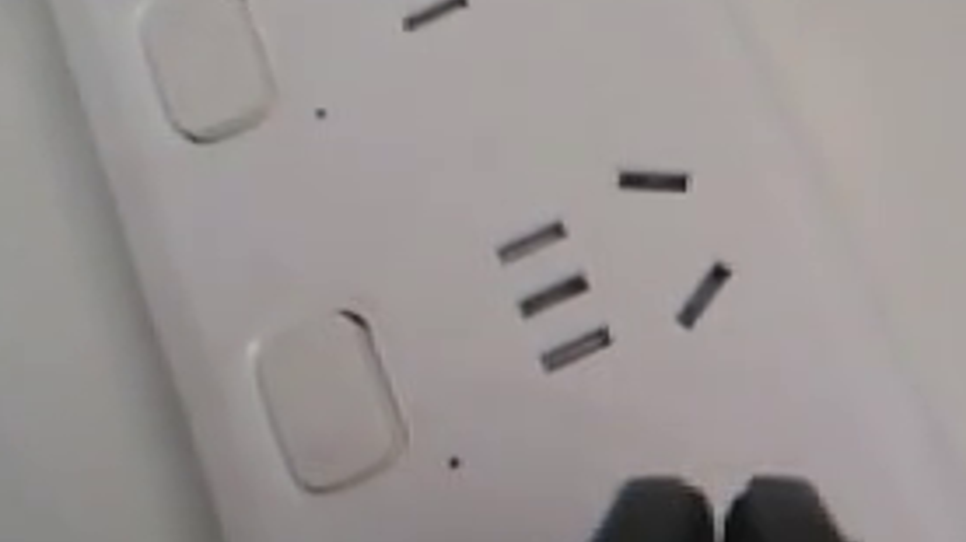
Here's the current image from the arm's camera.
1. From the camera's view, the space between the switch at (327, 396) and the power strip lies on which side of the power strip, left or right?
Left
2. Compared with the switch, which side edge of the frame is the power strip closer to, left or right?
Right
